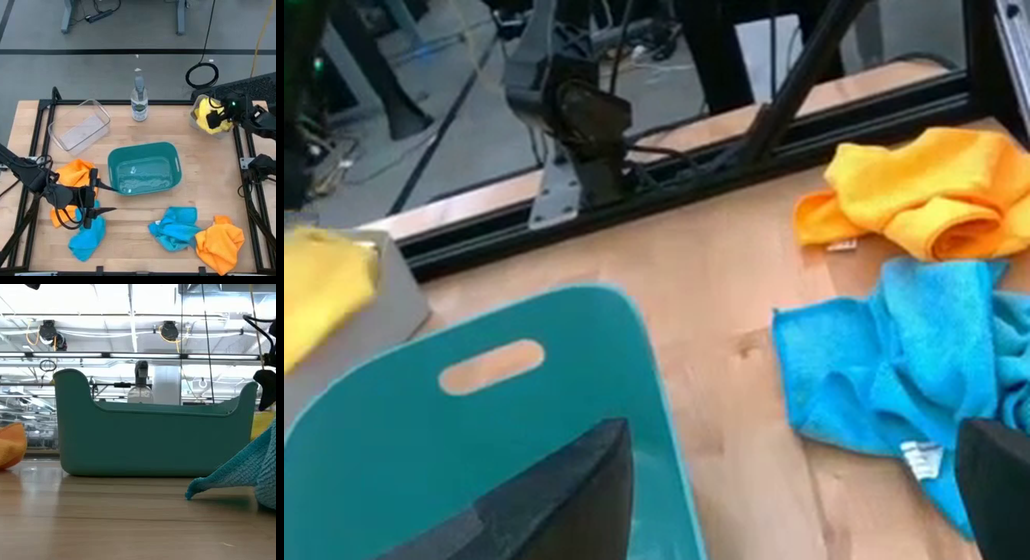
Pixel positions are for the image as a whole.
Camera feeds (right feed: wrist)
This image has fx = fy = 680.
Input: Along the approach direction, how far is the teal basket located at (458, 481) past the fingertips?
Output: 25.6 cm.
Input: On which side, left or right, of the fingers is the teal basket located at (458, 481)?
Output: Left.
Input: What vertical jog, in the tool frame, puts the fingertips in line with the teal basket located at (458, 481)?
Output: 16.1 cm down.
